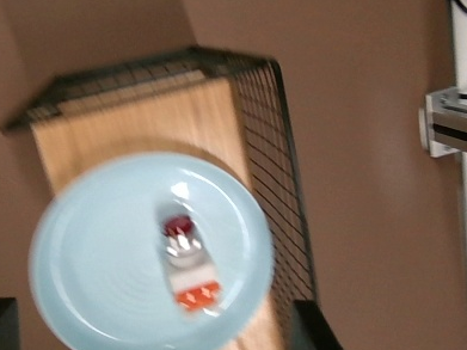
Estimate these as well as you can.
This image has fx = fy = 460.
Input: What is the projected distance from the fingertips to the basket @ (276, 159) along the approach direction?
1: 7.9 cm
2: 27.6 cm
3: 14.8 cm
Output: 3: 14.8 cm
Input: Please say if the basket is on the left or right of the tool.
1: right
2: left
Output: 1: right
Input: Along the gripper's pointing direction, how far is the fingertip plane from the button?
1: 40.4 cm
2: 28.4 cm
3: 20.0 cm
Output: 3: 20.0 cm
Input: Sideways move to line up with the button, please. (in centimeters)
Output: Right 1.2 cm
Input: Please find the distance between the plate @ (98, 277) and the gripper's fingertips.
1: 41.7 cm
2: 11.1 cm
3: 21.5 cm
4: 5.7 cm
Output: 3: 21.5 cm
